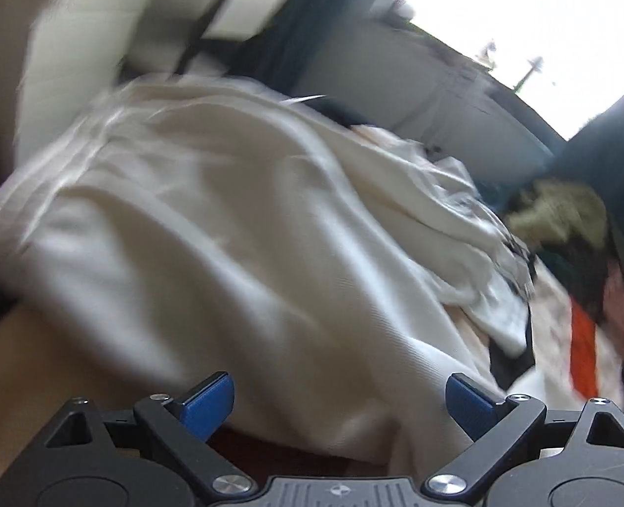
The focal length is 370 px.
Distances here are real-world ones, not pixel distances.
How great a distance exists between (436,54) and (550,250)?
1010 millimetres

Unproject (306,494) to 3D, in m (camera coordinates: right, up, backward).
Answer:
(-0.002, -0.040, -0.053)

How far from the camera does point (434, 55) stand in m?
1.455

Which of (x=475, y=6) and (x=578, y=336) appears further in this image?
(x=475, y=6)

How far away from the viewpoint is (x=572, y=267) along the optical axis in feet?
3.586

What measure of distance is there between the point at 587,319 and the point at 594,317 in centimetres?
72.3

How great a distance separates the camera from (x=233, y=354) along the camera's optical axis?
0.520 ft

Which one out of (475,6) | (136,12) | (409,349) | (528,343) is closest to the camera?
(409,349)

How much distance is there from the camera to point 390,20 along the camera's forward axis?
1.501 m

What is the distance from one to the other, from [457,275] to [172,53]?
4.290 ft

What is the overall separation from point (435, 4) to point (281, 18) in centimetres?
74.8

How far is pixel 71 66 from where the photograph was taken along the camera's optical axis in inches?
30.56

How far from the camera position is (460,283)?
14.39 inches

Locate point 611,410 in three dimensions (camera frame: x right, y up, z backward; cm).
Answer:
(8.0, -4.0, -6.7)

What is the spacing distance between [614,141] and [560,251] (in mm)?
649

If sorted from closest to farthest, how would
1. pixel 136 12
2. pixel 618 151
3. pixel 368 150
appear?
pixel 368 150
pixel 136 12
pixel 618 151

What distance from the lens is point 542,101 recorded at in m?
1.419

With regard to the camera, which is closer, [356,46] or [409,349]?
[409,349]

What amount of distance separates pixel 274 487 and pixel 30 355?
0.521 ft

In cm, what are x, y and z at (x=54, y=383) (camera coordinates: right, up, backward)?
(-12.8, -5.9, -13.9)

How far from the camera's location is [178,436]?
0.076 meters

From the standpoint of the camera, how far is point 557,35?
1256 millimetres

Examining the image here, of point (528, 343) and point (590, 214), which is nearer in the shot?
point (528, 343)
